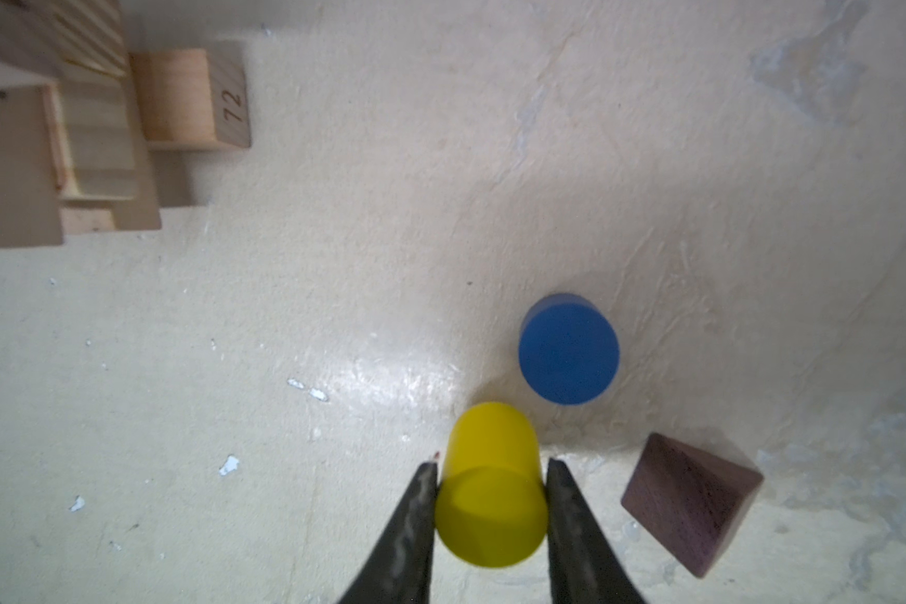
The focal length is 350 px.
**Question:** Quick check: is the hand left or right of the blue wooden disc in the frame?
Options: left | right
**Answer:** left

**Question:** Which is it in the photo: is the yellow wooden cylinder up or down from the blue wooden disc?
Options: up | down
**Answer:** down

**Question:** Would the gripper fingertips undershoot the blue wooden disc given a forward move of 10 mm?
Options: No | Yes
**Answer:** Yes

